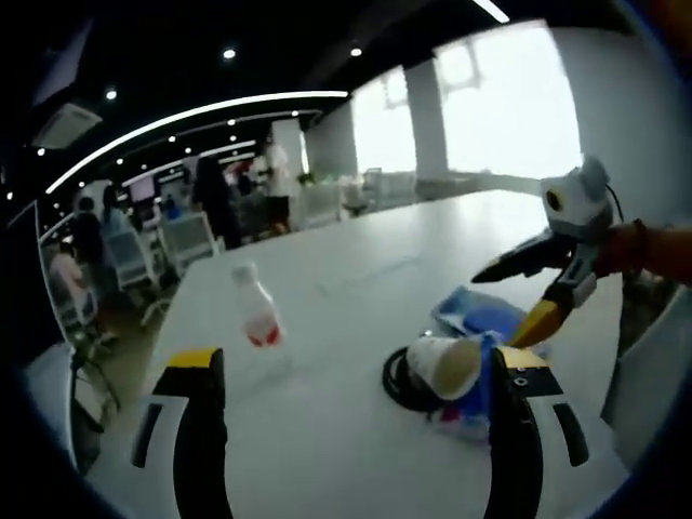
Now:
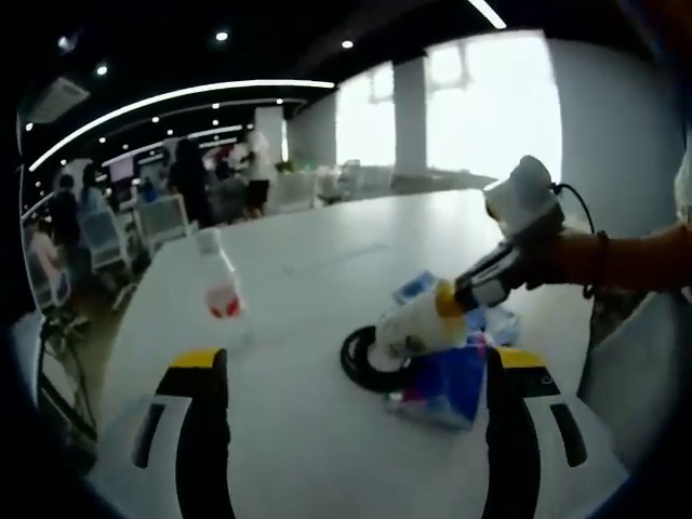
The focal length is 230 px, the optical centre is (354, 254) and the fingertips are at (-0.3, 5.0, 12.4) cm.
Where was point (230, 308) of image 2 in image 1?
[271, 337]
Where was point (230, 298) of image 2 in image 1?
[270, 328]
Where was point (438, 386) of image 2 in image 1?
[476, 402]
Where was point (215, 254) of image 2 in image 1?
[250, 284]
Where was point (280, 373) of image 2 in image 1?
[323, 397]
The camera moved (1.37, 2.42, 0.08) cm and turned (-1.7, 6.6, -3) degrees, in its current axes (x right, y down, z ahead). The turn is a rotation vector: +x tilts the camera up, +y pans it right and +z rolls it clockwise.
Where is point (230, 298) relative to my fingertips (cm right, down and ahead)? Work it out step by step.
Match in image 1: (270, 328)
Lens distortion: noticeable, but triangulation still works here
Without the rotation = (270, 328) rotated by (1.7, -6.6, 3) degrees = (236, 319)
Parallax in y = 319 - 298 = 21 px
Pixels from centre = 319 - 254 = 65 px
Depth = (focal length · move down - pixels from centre · move ahead) / parallax = (230 · 2.42 - 65 · 0.08) / 21 = (556.6 - 5.2) / 21 = 551.4 / 21 = 26.3 cm
Right of the camera ≈ -16.1 cm
Down from the camera ≈ 5.8 cm
Offset = (right, down, depth) - fingertips = (-16.1, 5.8, 26.3) - (-0.3, 5.0, 12.4) = (-15.8, 0.8, 13.9) cm
Between the fingers? no
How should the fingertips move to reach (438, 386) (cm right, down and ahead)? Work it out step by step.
Match in image 1: (476, 402)
Lens distortion: too large to triangulate
Estimated depth ≈ 20.1 cm
Right of the camera ≈ 8.8 cm
Down from the camera ≈ 13.9 cm
Offset = (right, down, depth) - fingertips = (8.8, 13.9, 20.1) - (-0.3, 5.0, 12.4) = (9.1, 8.9, 7.7) cm
Between the fingers? no
